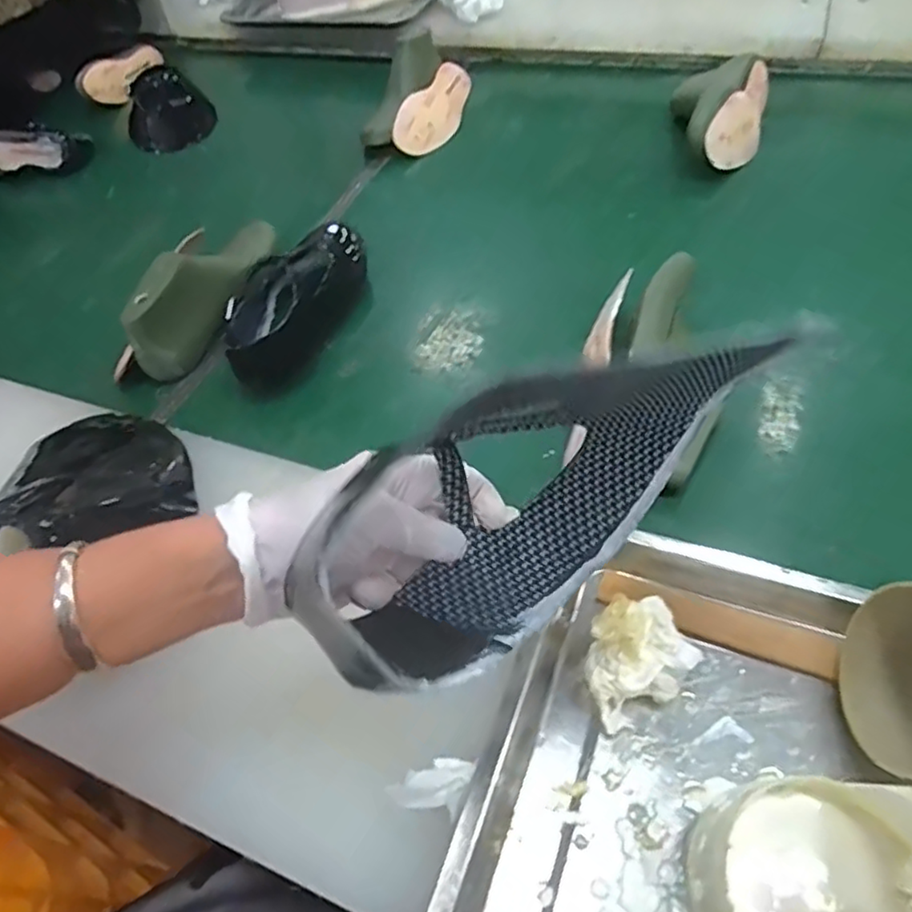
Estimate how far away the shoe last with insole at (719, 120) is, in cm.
79.8
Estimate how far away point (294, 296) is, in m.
0.631
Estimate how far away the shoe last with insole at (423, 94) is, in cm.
92.3
